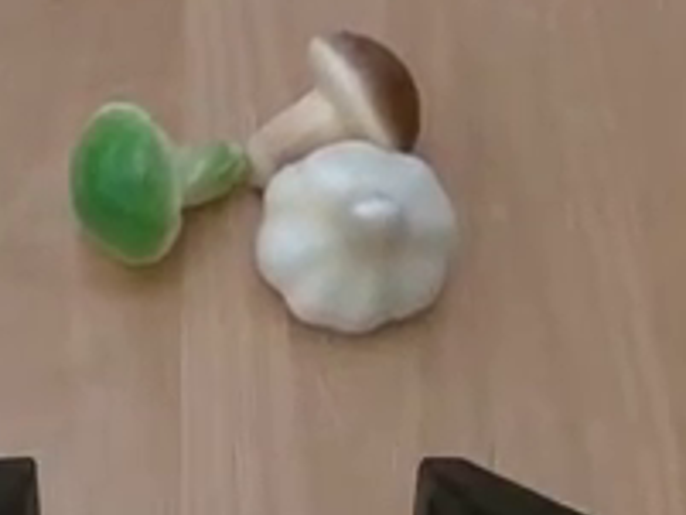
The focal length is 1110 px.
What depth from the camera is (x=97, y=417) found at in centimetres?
20.3

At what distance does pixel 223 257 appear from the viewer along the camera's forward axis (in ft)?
0.731

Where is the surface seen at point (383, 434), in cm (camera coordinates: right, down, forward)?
(0.7, 3.3, 21.1)

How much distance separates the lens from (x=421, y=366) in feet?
0.720

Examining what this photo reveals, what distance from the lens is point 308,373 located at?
21.5 cm

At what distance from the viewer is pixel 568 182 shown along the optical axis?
243mm

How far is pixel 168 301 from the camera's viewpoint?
217mm

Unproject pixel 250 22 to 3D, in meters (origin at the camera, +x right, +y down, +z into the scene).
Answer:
(-0.021, -0.052, 0.250)

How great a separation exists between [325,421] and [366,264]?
31 mm

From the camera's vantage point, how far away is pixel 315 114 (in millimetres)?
220

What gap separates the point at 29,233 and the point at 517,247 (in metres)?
0.099

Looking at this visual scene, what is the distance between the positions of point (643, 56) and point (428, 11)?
0.047 metres

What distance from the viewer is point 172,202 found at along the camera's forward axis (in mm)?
208

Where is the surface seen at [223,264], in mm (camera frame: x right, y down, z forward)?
(-25, 1, 222)

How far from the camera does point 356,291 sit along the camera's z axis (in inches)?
8.13
